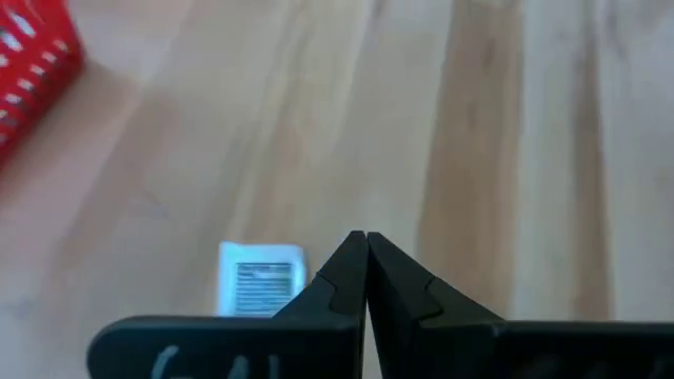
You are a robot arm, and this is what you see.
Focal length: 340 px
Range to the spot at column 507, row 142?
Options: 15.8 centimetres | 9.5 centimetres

15.8 centimetres

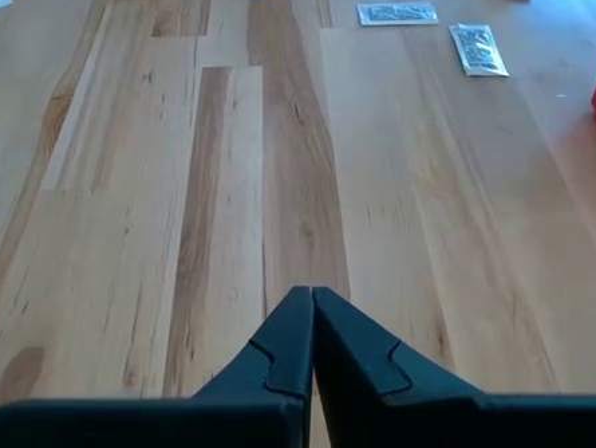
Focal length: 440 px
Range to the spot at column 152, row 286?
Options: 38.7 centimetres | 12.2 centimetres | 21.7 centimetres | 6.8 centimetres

21.7 centimetres

